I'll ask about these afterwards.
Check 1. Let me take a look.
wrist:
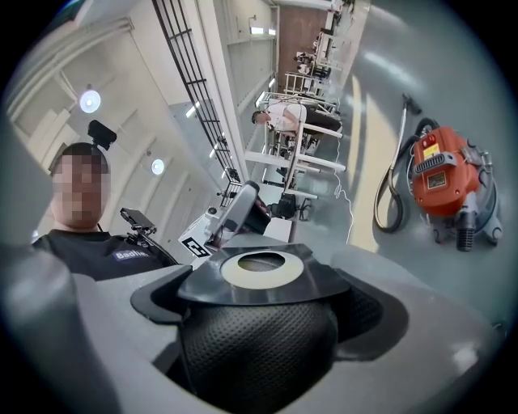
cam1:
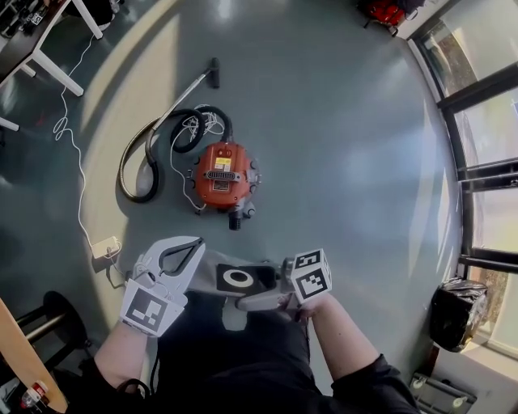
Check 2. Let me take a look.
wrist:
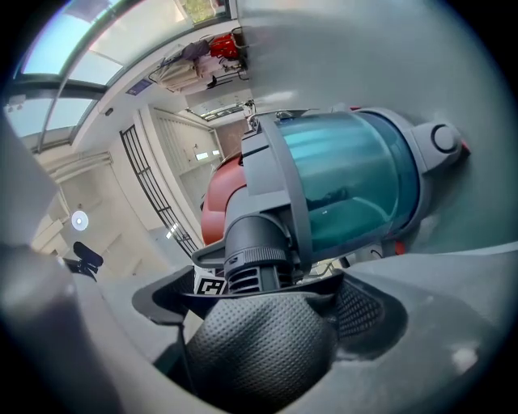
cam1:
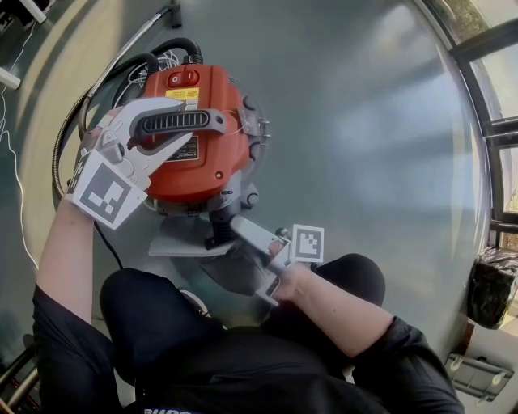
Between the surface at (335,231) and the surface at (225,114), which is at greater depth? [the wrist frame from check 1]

the surface at (225,114)

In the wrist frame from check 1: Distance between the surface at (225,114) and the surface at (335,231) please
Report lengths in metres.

roughly 3.58 meters

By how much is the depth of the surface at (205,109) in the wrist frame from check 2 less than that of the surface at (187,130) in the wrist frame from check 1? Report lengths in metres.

1.75 meters

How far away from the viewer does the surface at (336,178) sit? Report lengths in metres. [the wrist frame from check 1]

roughly 1.70 meters

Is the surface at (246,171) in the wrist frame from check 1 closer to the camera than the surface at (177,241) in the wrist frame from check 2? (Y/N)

N

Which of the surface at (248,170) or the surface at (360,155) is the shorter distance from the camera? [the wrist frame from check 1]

the surface at (360,155)

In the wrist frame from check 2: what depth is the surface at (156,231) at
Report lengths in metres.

roughly 4.24 meters

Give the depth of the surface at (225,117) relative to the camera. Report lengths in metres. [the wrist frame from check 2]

roughly 5.78 meters

